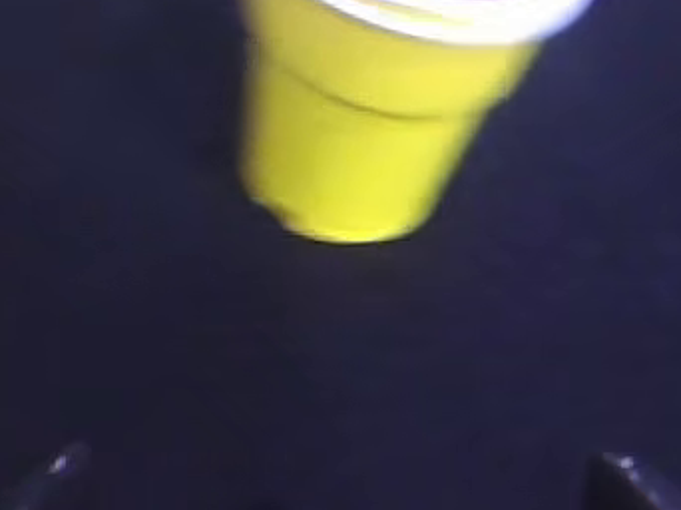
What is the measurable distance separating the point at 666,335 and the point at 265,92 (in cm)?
11.7

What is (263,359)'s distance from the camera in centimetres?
22.2

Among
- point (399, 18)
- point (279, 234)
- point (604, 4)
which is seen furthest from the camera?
point (604, 4)

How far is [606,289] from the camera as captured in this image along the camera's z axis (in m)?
0.255

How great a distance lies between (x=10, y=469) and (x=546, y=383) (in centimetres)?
12.2

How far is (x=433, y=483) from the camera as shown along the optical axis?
0.213m

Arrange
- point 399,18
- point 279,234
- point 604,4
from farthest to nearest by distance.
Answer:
point 604,4 > point 279,234 > point 399,18

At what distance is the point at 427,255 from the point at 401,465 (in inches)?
2.30

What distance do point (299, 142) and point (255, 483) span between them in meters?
0.077

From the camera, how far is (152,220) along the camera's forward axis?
239 mm

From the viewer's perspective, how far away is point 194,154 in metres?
0.254

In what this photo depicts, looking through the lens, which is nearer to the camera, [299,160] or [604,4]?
[299,160]

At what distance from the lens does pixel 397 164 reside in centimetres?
22.2

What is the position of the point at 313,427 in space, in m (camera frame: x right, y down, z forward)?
(-0.006, 0.038, 0.215)

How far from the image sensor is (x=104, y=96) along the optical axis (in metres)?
0.260

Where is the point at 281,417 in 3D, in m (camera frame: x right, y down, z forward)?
(-0.013, 0.036, 0.215)

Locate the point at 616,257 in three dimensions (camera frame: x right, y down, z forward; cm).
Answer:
(7.3, 0.1, 26.2)

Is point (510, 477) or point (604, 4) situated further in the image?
point (604, 4)

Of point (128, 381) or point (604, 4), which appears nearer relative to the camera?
point (128, 381)

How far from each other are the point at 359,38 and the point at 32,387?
0.100m

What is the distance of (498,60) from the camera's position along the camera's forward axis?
195 millimetres

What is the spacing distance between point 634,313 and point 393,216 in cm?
6.7

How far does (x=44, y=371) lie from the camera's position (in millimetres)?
210
